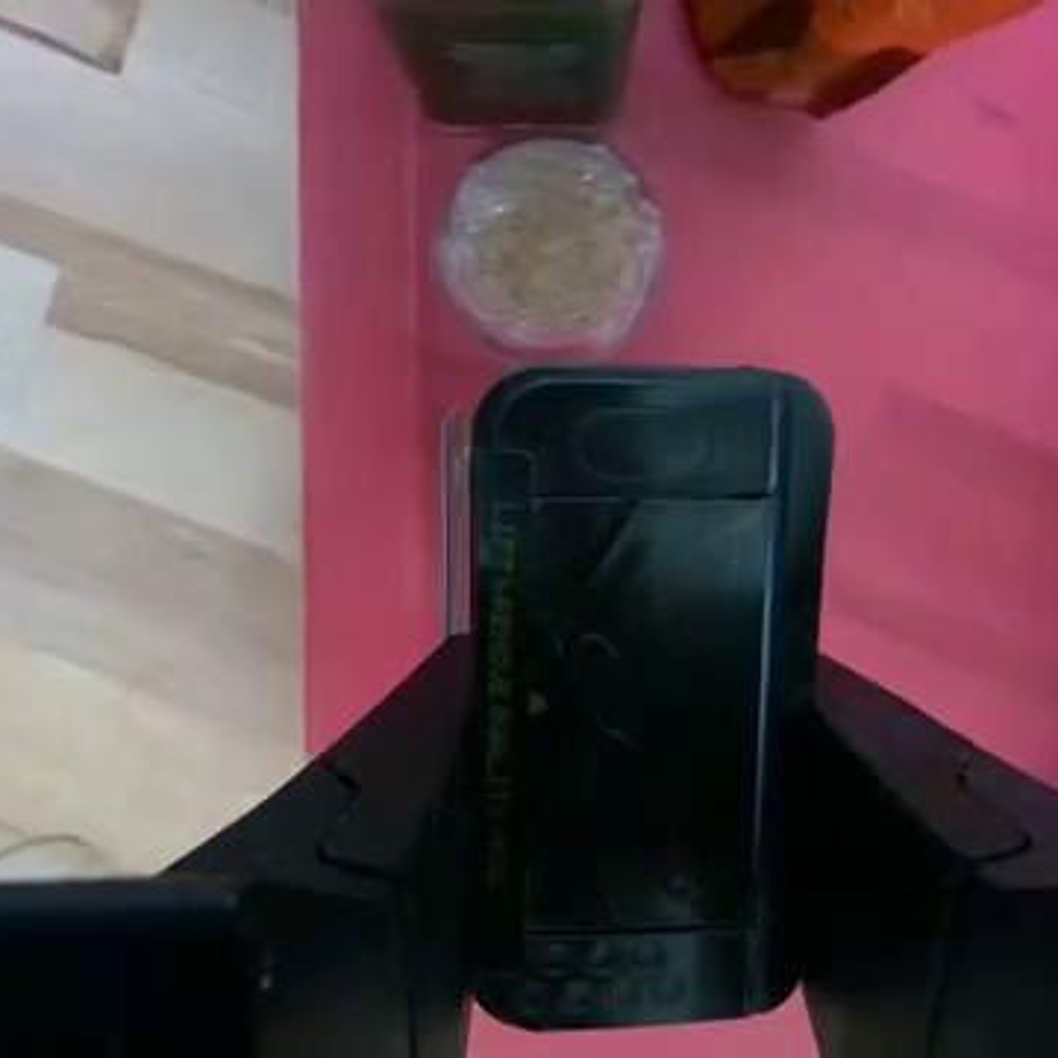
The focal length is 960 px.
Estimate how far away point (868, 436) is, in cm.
21.4
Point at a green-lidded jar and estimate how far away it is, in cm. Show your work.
Position in the image: (512, 60)
Opposite edges: (407, 64), (627, 64)
Apparent size = 627 - 407 = 220 px
Actual size: about 3.9 cm
Depth = focal length * actual size / apparent size = 960 * 3.9 / 220 = 17.0 cm
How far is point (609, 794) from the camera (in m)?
0.083
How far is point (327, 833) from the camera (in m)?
0.064
